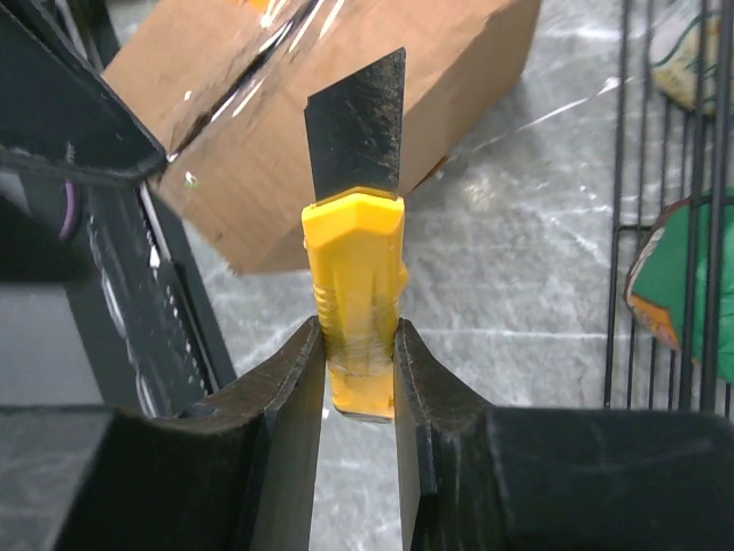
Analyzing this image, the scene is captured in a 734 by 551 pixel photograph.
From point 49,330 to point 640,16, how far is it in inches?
25.52

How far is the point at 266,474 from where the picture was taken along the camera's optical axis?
0.07 m

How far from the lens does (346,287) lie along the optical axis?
11.1 centimetres

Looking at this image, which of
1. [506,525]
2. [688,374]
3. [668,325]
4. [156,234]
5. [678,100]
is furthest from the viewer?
[156,234]

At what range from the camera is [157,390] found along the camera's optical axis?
1.506 feet

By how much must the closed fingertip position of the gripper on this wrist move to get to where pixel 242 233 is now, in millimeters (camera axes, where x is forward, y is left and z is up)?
(99, 68, 40)

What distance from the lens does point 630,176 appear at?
37.1cm

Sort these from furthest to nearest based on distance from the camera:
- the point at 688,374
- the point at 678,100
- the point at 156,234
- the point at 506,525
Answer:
the point at 156,234 → the point at 678,100 → the point at 688,374 → the point at 506,525

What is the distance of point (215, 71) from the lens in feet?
0.82

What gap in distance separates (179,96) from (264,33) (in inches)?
2.35

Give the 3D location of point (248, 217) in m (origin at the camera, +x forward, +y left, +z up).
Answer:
(0.247, 0.070, 0.030)

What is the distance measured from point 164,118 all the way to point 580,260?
1.077 feet

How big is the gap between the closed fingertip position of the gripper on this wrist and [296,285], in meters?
0.29

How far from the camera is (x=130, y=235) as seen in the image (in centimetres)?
47.0

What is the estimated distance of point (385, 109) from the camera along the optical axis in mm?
95

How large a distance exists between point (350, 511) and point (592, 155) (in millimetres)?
385

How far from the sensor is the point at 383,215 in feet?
0.31

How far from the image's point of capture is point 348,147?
9.7 centimetres

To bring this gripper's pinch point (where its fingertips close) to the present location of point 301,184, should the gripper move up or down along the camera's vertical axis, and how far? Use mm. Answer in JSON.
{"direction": "up", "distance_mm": 66}

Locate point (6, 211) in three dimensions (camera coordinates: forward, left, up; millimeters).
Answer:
(153, 127, 21)

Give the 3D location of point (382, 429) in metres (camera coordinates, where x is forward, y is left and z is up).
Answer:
(0.414, -0.006, -0.144)

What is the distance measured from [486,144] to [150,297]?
0.36m

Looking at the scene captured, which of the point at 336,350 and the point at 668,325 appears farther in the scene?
the point at 668,325

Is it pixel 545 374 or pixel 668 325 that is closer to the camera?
pixel 668 325

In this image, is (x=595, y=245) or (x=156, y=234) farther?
(x=156, y=234)

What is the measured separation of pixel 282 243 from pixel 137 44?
5.80 inches

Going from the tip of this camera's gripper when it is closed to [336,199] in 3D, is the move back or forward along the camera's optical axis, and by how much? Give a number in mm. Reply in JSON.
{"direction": "back", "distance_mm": 53}
